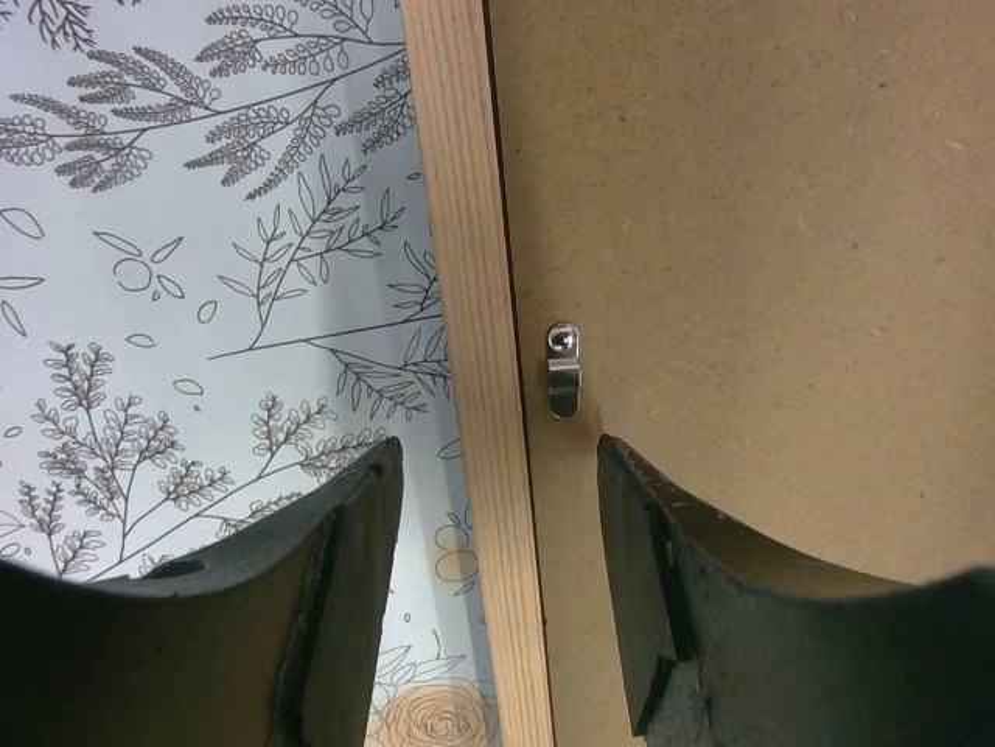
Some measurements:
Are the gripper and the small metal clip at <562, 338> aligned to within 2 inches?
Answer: yes
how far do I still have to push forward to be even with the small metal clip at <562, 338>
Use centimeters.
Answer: About 2.2 centimeters.
